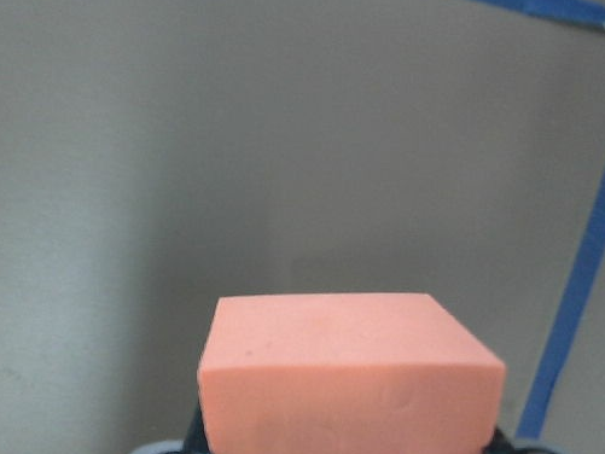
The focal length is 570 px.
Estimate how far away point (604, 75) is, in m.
0.206
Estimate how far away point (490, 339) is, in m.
0.225
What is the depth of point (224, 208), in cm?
22.0
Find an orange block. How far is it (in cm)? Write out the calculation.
Pixel: (349, 406)
Edges: (205, 429), (493, 429)
Apparent size = 493 - 205 = 288 px
Real size ≈ 6.0 cm
Distance = focal length * real size / apparent size = 570 * 6.0 / 288 = 11.9 cm
